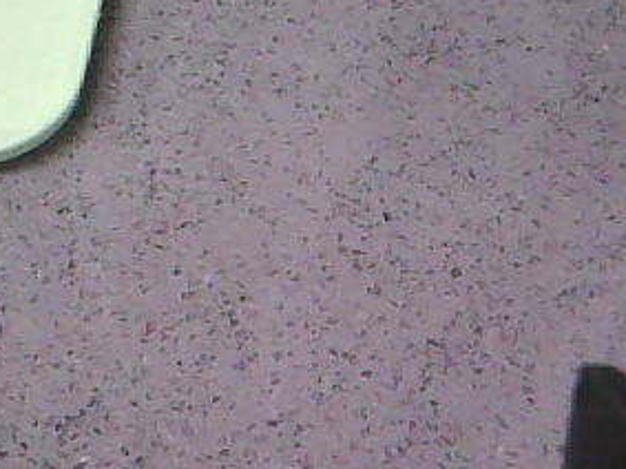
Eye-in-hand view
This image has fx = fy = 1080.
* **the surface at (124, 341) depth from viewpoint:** 0.297 meters.
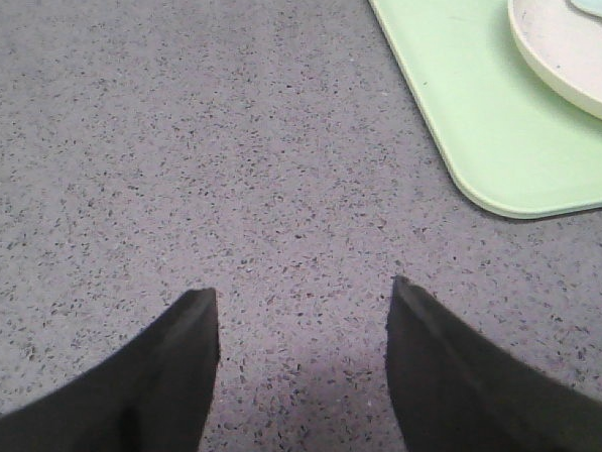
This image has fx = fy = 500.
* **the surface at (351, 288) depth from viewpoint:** 0.247 meters.
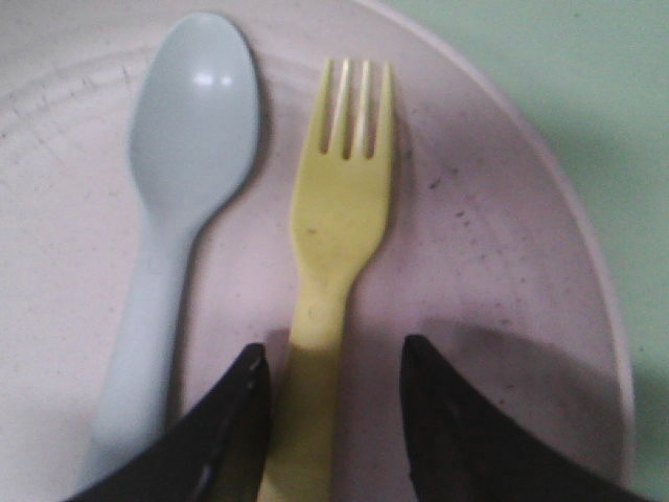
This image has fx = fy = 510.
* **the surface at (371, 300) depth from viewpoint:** 0.131 meters.
